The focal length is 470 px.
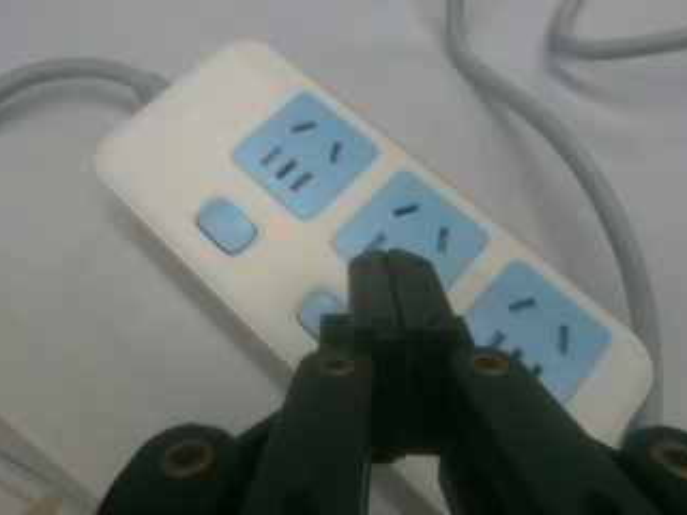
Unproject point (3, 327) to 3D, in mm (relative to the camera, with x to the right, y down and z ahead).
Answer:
(-113, 23, 154)

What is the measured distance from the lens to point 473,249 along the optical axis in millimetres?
134

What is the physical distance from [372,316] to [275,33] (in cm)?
15.9

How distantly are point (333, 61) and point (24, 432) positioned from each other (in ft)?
0.56

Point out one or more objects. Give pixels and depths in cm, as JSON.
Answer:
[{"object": "small red light", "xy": [275, 226], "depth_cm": 13.5}]

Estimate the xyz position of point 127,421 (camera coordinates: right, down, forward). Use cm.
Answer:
(-6.7, 5.1, 14.5)

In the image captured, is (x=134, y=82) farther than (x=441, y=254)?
Yes

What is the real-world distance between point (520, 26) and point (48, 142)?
0.649 feet

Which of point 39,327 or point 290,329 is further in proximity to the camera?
point 39,327

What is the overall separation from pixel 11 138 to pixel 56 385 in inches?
3.85

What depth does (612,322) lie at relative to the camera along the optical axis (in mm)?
128

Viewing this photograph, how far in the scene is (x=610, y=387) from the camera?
4.79 inches

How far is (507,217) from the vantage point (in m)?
0.17

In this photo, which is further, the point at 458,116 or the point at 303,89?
the point at 458,116

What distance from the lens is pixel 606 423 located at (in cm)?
11.9

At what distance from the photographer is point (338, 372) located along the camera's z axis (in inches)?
2.72

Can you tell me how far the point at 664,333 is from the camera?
0.515ft

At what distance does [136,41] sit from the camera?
0.19 meters
